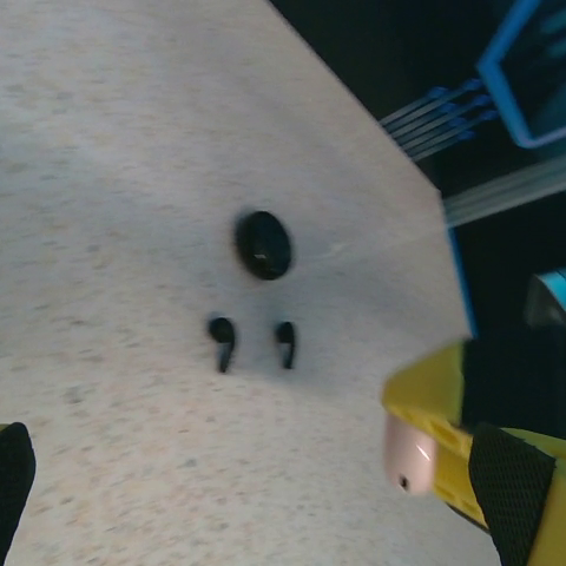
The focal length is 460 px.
(1) Hey, how wide's the held case at x=408, y=454? Answer in centimeters. Round it.
Solution: 2 cm
(2) Given the black round case at x=263, y=244 and the held case at x=408, y=454, return the one closer to the camera.
Solution: the held case
